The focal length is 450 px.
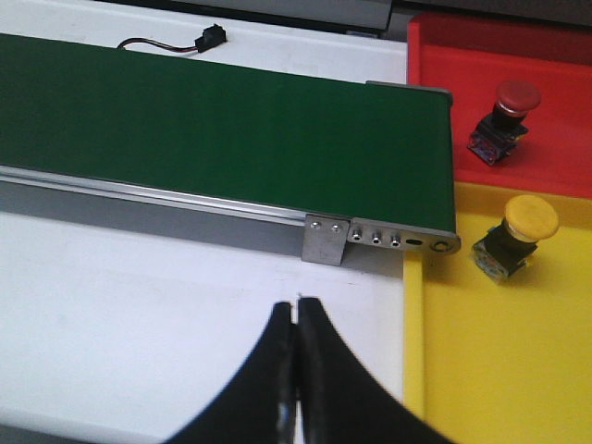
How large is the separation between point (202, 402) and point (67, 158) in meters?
0.21

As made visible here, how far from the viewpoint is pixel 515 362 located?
1.128 feet

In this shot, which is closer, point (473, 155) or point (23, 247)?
point (23, 247)

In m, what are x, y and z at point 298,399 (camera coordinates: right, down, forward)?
(0.001, 0.040, 0.097)

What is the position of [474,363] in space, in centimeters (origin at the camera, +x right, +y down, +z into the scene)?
(13.5, 11.3, 34.3)

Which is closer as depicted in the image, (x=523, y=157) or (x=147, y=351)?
(x=147, y=351)

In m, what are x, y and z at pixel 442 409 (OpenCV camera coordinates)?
(0.106, 0.140, 0.325)

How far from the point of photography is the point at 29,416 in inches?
12.44

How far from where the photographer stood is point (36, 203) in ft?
1.36

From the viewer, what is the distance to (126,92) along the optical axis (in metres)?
0.40

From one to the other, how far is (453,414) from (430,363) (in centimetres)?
3.6

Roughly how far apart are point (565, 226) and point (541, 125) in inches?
5.10

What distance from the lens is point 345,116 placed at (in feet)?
1.28

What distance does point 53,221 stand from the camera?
0.41m

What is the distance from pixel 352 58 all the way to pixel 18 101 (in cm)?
35.3

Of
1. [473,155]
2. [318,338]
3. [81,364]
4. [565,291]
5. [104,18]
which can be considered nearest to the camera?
[318,338]

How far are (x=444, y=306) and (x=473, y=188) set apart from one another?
4.32 inches

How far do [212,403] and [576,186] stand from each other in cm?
42.4

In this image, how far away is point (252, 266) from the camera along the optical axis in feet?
1.27

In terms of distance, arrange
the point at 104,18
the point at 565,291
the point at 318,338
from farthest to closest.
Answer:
the point at 104,18, the point at 565,291, the point at 318,338

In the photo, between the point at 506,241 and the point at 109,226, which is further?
the point at 109,226

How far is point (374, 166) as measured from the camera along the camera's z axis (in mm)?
361

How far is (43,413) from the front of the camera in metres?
0.32
